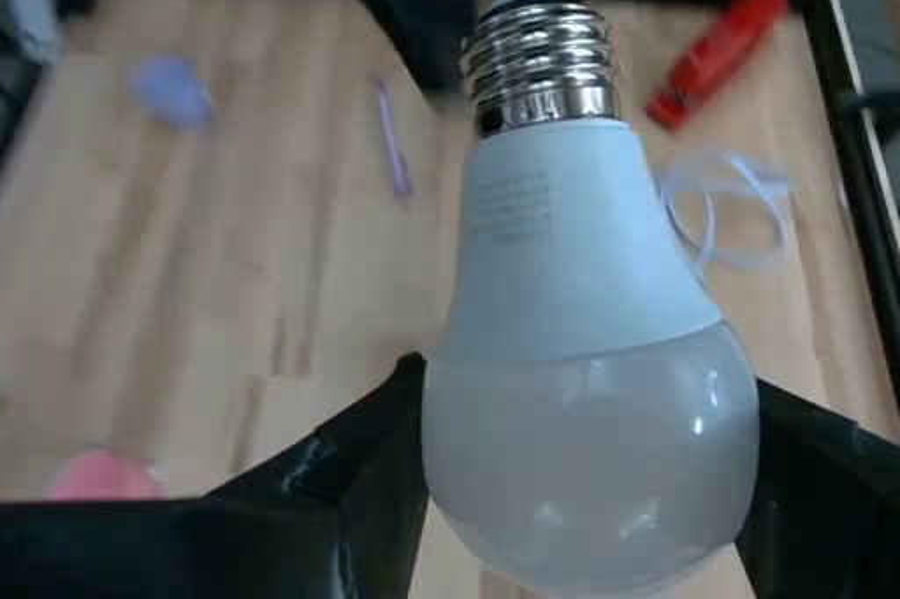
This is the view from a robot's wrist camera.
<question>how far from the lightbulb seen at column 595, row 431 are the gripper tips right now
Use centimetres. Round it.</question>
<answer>3 cm</answer>
